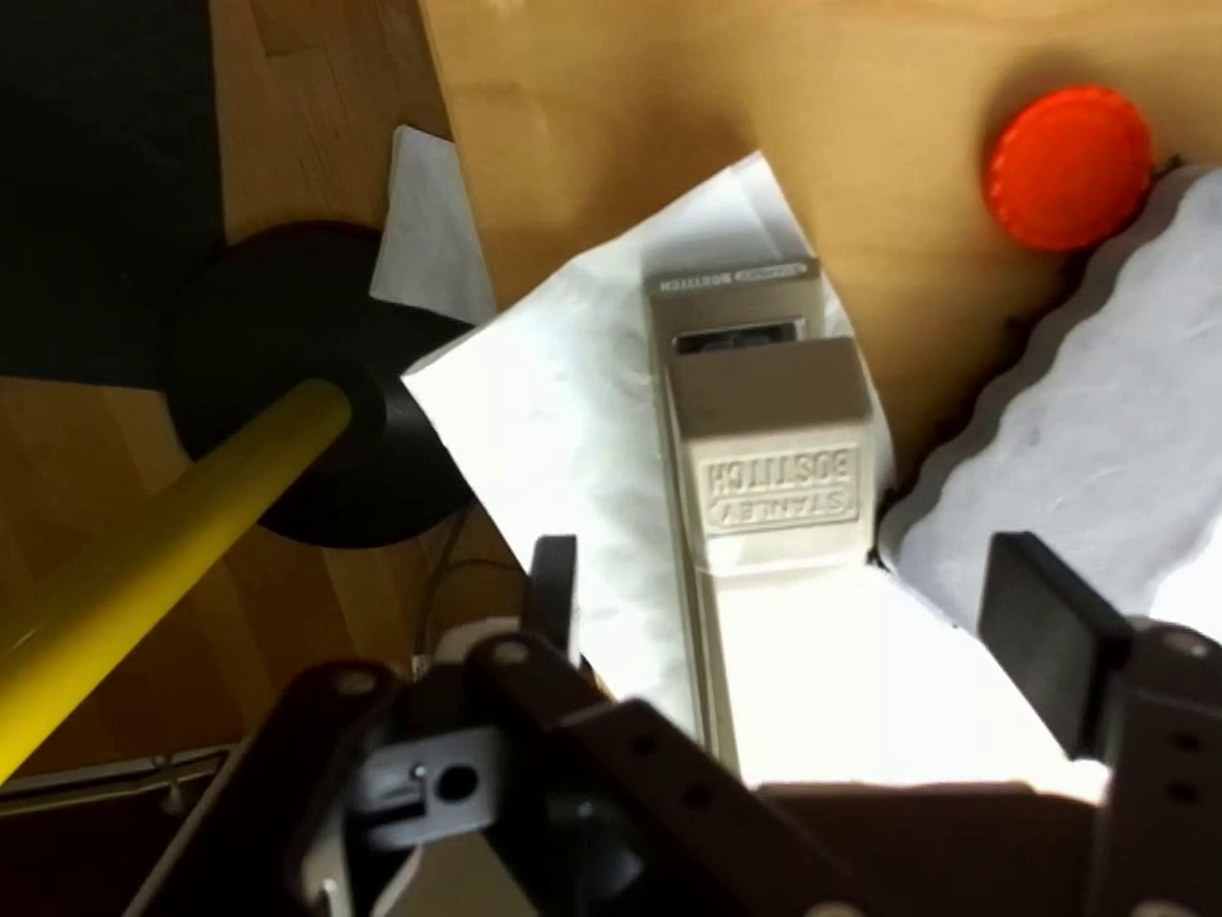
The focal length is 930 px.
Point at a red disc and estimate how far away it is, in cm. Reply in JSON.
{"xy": [1072, 168], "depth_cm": 18.5}
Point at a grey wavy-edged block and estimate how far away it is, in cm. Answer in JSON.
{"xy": [1119, 382], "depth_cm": 18.3}
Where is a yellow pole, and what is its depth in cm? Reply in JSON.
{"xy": [75, 636], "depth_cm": 50.4}
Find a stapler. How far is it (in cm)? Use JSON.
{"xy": [774, 473], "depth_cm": 15.4}
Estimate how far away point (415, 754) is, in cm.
11.2
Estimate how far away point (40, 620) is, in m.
0.496
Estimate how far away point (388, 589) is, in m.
1.076
